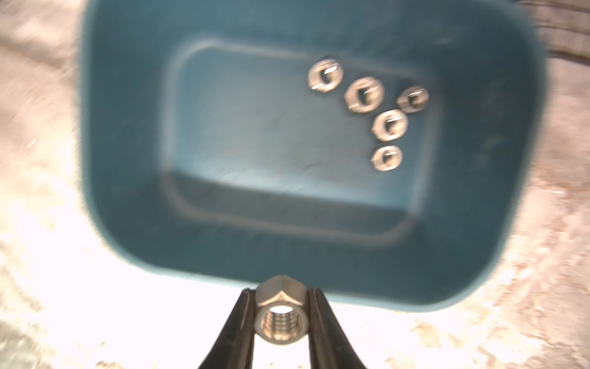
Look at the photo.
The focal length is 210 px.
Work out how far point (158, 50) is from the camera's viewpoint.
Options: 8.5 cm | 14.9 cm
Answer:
14.9 cm
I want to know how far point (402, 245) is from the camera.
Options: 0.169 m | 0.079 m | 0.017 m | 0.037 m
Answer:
0.169 m
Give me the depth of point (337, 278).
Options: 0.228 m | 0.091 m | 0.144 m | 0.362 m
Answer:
0.144 m
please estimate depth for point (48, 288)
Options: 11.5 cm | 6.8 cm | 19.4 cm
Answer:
19.4 cm
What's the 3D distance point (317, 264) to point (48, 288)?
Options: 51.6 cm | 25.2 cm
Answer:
25.2 cm
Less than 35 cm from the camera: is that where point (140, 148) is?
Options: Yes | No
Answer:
Yes
